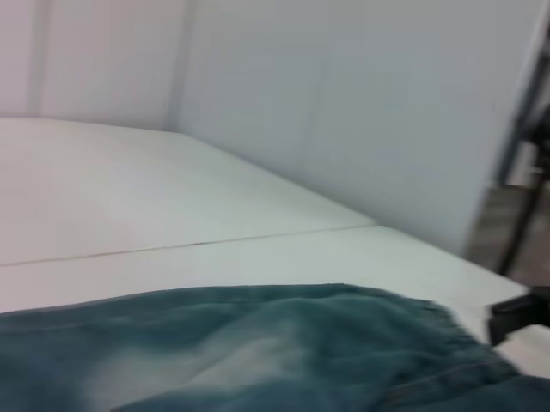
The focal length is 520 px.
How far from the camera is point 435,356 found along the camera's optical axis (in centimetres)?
45.0

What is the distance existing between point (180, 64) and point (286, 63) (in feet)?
0.94

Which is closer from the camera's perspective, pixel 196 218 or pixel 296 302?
pixel 296 302

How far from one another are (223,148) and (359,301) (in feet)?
2.70

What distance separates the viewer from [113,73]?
113.7cm

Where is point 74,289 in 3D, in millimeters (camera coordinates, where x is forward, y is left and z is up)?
(460, 170, -71)

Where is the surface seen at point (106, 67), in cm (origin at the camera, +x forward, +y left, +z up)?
(111.8, 34.6, 30.0)

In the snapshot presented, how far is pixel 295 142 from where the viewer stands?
3.784ft

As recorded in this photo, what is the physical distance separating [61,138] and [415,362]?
76.3cm

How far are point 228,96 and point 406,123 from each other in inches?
17.50

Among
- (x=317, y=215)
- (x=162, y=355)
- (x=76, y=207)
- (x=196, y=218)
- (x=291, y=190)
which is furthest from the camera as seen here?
(x=291, y=190)

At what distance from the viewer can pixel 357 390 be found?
400 millimetres

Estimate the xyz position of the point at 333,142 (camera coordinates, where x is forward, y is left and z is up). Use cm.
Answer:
(110.0, -13.5, 13.9)

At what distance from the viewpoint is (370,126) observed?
1050mm

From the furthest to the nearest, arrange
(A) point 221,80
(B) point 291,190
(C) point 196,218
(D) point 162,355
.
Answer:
(A) point 221,80 → (B) point 291,190 → (C) point 196,218 → (D) point 162,355

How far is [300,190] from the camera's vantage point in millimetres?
1077

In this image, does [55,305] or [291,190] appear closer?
[55,305]

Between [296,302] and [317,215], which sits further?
[317,215]

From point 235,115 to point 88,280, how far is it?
0.81m

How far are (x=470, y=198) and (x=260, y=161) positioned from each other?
0.47m

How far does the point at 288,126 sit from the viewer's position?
116.0 cm

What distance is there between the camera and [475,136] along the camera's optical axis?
0.94 meters

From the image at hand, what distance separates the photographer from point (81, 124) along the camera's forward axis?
1117mm
